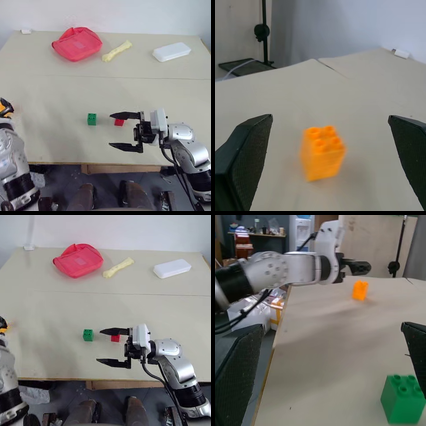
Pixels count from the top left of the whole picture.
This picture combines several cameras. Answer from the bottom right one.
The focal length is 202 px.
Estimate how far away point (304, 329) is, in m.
0.35
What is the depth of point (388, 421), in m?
0.20
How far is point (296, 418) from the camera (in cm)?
20.0
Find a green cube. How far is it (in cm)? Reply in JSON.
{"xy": [403, 398], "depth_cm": 18.8}
